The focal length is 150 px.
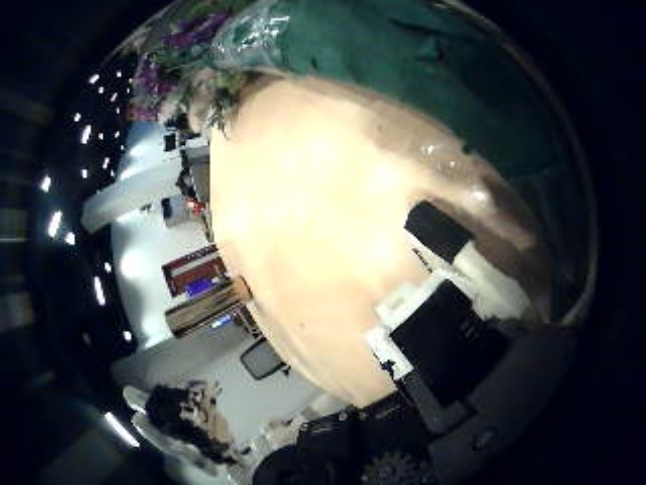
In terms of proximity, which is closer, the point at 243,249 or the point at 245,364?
the point at 243,249

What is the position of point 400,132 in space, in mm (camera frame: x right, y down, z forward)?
(44, -57, 65)

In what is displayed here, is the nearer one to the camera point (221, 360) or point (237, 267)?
point (237, 267)

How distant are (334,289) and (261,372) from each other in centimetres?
221.4

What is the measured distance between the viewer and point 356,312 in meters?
0.133

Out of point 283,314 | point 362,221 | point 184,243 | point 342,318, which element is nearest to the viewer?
point 362,221

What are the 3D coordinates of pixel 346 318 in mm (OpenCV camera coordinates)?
(29, 84, 147)

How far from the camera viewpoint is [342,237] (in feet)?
0.384

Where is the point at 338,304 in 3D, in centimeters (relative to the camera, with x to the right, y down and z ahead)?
(2.0, 6.7, 14.8)

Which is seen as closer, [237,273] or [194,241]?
[237,273]

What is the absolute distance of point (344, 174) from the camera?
0.320 feet

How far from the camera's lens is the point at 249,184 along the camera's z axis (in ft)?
0.669

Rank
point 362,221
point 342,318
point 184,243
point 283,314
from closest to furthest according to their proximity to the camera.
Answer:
1. point 362,221
2. point 342,318
3. point 283,314
4. point 184,243

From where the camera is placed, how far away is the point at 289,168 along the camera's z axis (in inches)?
5.23

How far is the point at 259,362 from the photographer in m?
1.508

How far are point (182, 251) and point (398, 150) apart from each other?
15.883 ft

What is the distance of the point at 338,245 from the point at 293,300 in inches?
5.66

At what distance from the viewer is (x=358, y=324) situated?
0.449 feet

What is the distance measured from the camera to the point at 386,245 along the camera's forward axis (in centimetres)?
9.3

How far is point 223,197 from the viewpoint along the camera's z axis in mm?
336

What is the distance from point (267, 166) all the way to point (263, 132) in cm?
4.1

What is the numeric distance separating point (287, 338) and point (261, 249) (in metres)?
0.263

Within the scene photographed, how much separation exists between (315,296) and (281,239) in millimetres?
80
